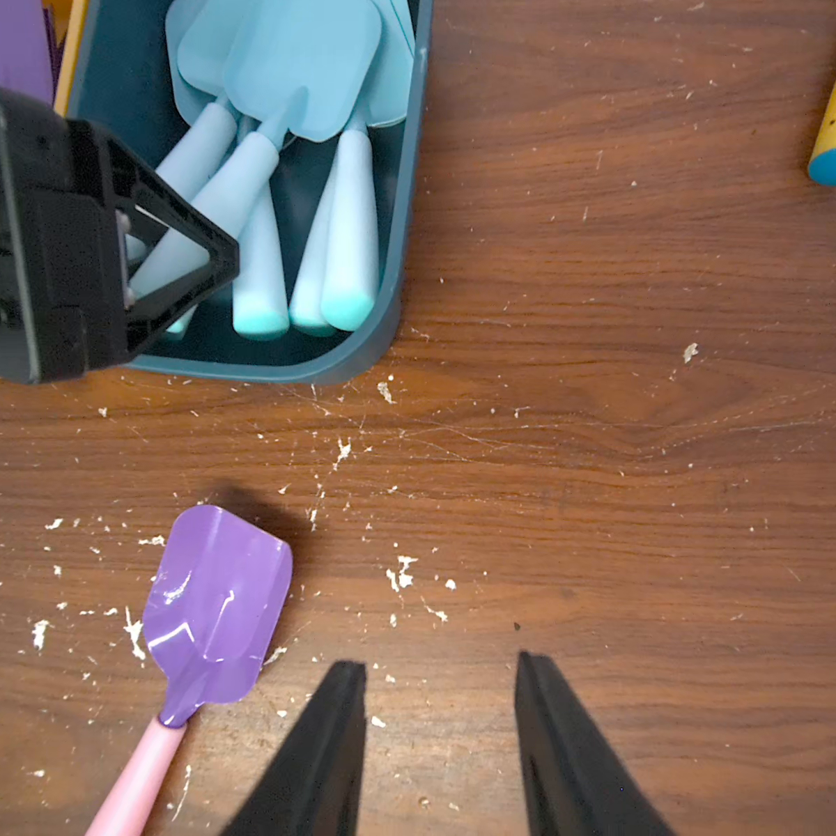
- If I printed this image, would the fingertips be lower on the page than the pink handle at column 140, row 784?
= no
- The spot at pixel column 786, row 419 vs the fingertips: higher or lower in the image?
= higher
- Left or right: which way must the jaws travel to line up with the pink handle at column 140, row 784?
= left
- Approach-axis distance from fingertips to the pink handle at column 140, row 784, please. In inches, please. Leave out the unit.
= 2.6
